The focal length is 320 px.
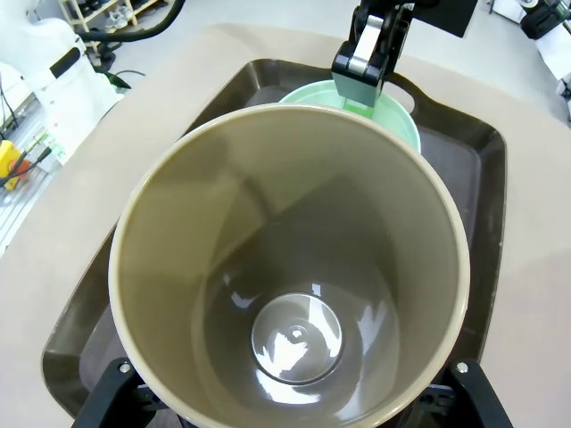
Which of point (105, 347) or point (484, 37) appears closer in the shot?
point (105, 347)

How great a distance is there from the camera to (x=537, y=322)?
205 millimetres

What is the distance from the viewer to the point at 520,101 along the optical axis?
33.4cm

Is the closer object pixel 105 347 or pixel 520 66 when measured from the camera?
pixel 105 347

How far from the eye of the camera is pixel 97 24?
1955mm

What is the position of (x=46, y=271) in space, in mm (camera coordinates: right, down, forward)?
(-235, 47, 252)

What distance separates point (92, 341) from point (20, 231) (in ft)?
0.581

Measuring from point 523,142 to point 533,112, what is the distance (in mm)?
79

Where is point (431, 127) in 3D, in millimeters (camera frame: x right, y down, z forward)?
(148, -99, 302)

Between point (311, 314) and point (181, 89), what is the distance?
12.63 inches

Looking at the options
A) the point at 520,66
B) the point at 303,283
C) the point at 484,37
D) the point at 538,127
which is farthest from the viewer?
the point at 484,37

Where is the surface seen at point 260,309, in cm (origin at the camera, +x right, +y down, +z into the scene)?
(-1.5, 4.7, 17.1)

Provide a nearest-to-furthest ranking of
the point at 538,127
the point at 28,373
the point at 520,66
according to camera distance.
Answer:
the point at 28,373
the point at 538,127
the point at 520,66

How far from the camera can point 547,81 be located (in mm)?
1751

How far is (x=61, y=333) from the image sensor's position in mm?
199

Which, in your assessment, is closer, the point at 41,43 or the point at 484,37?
the point at 41,43

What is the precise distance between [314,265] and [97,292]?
0.179 metres

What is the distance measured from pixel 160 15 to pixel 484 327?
311.0 centimetres

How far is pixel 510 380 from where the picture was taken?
0.611ft

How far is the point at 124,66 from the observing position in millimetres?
1956

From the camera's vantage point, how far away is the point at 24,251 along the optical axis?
0.863 feet

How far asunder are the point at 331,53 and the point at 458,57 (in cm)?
204.7

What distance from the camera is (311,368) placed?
0.511ft
